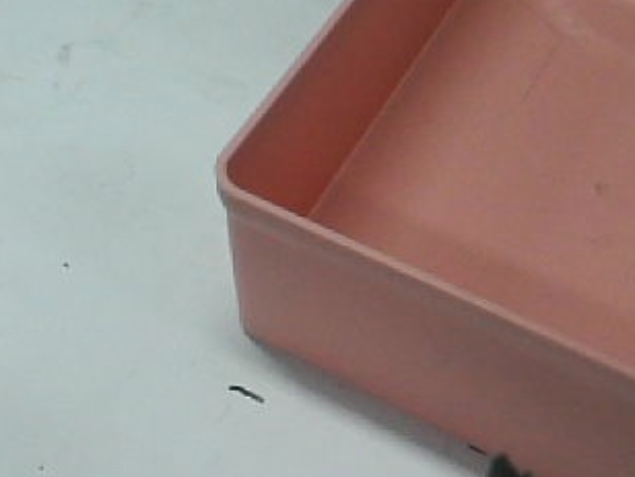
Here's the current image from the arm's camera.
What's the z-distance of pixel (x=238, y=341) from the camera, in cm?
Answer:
approximately 42.8 cm
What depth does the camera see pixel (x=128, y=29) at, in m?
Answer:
approximately 0.537 m
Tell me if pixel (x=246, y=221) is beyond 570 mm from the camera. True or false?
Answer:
false
